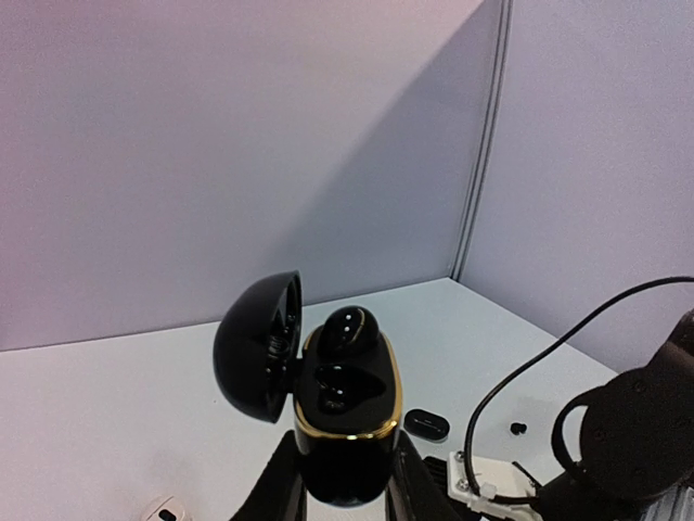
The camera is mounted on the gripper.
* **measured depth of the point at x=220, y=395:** 49.2cm
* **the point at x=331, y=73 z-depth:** 62.3cm
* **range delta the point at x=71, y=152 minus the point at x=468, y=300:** -50.9cm
